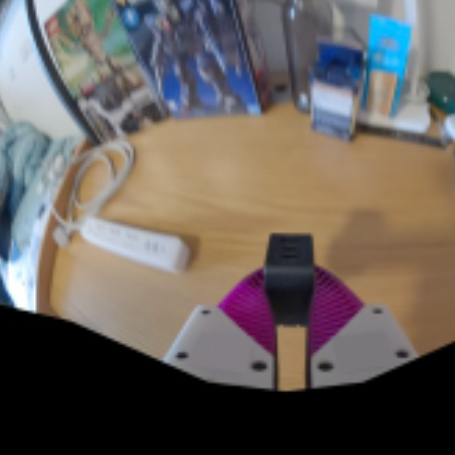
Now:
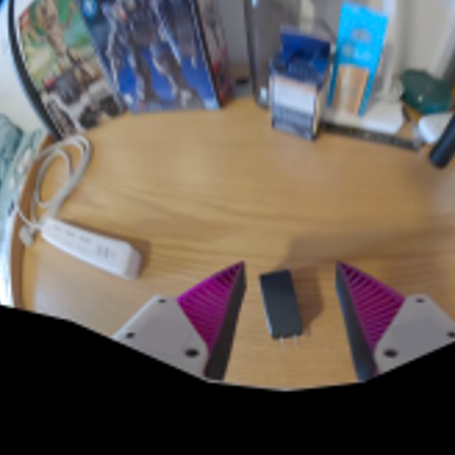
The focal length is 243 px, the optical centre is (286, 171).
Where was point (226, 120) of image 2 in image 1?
[268, 124]
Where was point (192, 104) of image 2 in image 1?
[236, 109]
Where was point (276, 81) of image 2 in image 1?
[316, 88]
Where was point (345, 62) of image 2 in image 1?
[376, 68]
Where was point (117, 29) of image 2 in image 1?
[162, 39]
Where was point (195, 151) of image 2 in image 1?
[241, 153]
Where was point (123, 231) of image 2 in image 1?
[171, 227]
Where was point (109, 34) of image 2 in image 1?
[153, 44]
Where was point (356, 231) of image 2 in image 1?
[392, 222]
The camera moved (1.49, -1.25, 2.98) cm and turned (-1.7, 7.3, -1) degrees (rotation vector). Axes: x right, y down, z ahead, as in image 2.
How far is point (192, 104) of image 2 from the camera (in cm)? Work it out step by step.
Match in image 1: (236, 109)
Lens distortion: too large to triangulate
Estimated depth ≈ 36.6 cm
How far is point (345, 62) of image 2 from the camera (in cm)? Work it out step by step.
Match in image 1: (376, 68)
Lens distortion: too large to triangulate
Estimated depth ≈ 28.0 cm
